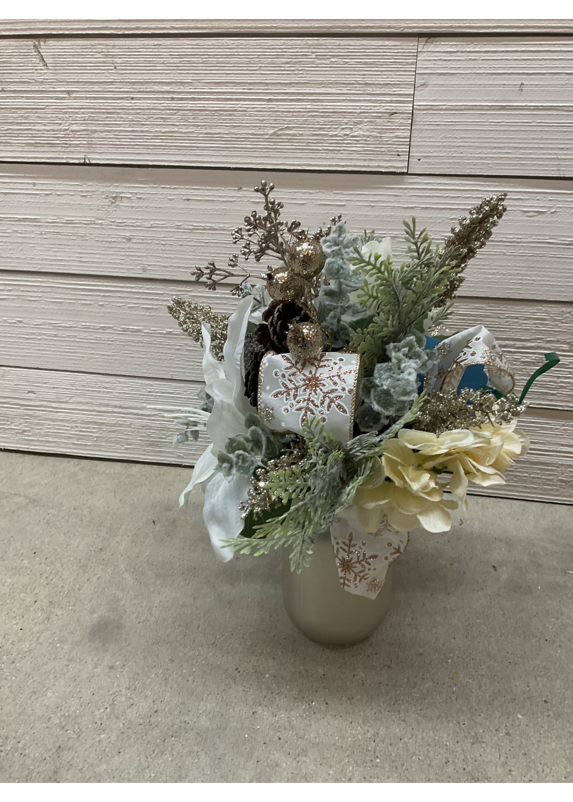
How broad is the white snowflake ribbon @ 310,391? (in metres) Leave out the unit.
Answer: 0.062
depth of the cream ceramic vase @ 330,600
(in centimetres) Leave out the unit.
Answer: 52.8
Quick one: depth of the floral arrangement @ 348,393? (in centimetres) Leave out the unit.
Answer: 43.2
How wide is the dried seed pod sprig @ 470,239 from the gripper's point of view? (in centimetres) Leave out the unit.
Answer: 2.4
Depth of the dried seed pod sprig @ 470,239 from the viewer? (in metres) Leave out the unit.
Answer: 0.461
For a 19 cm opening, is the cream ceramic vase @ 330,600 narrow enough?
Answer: yes
